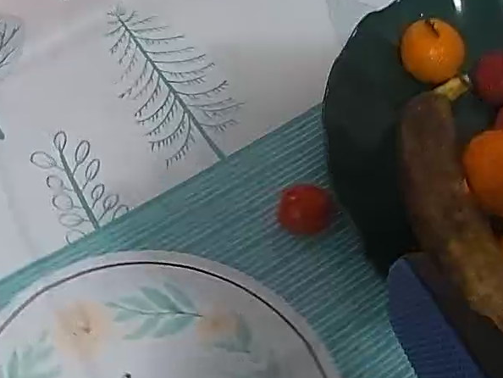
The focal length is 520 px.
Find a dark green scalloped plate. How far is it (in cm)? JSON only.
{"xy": [371, 87], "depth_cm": 28.8}
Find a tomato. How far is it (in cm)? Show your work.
Location: (305, 209)
Endpoints: (277, 209), (334, 209)
Apparent size = 334 − 277 = 57 px
Real size ≈ 2.9 cm
Depth = focal length × real size ÷ apparent size = 520 × 2.9 ÷ 57 = 26.5 cm
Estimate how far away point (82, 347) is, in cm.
24.6
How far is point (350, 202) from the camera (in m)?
0.244
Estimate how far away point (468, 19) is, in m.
0.303
